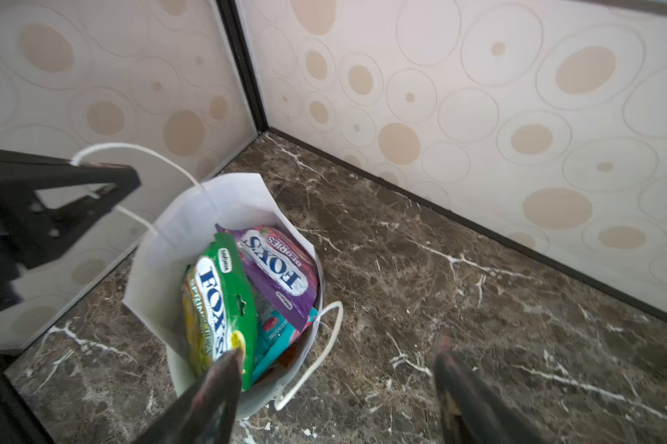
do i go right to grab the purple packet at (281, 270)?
no
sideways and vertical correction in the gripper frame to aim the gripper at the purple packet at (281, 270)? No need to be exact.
left by 6 centimetres, down by 8 centimetres
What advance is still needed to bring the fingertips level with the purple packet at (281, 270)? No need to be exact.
roughly 16 centimetres
